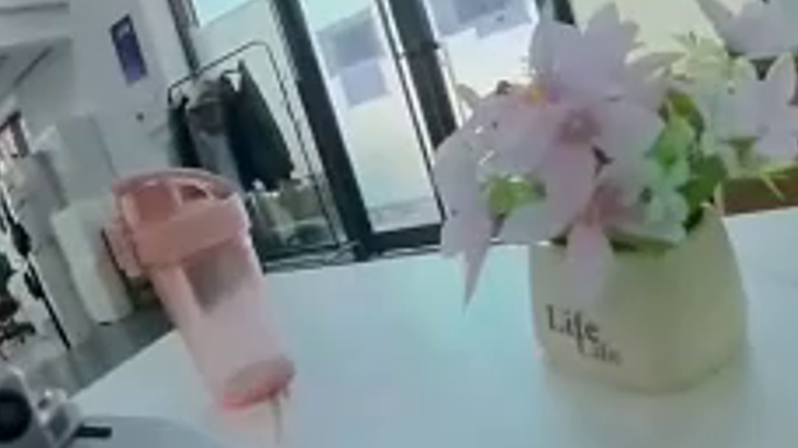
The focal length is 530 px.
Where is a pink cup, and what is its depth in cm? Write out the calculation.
Pixel: (187, 225)
Opposite edges: (161, 301), (258, 269)
Apparent size = √((258 − 161)² + (301 − 269)²) = 102 px
Physical size ≈ 6.9 cm
Distance from the camera = focal length × physical size / apparent size = 530 × 6.9 / 102 = 35.9 cm
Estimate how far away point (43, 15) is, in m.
3.324
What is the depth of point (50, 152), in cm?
368.8
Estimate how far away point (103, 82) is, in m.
3.506
